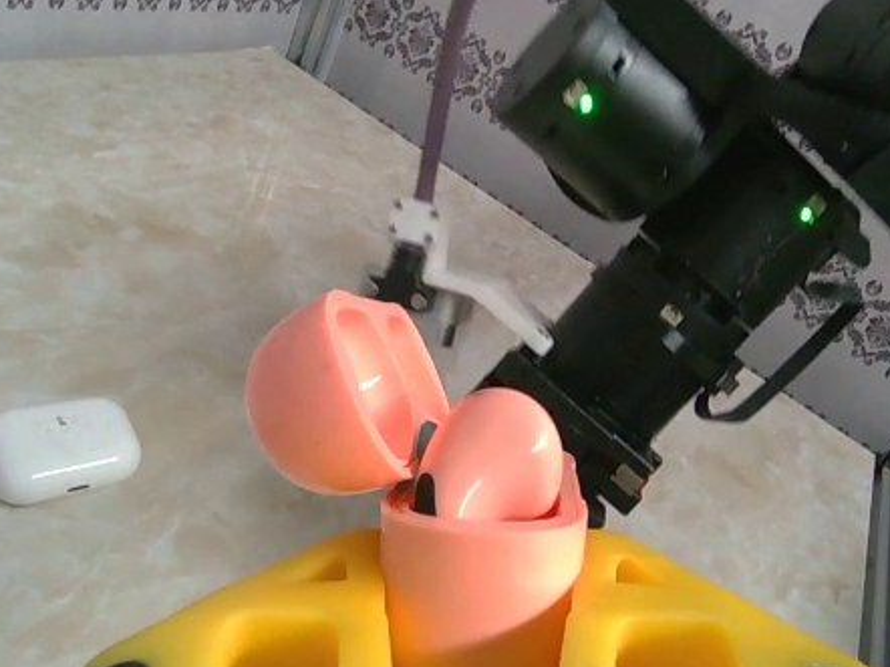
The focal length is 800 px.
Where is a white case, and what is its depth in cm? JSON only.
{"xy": [65, 448], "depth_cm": 32.3}
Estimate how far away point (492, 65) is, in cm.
81.2
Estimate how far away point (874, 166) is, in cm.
23.3
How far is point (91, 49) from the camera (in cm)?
66.8
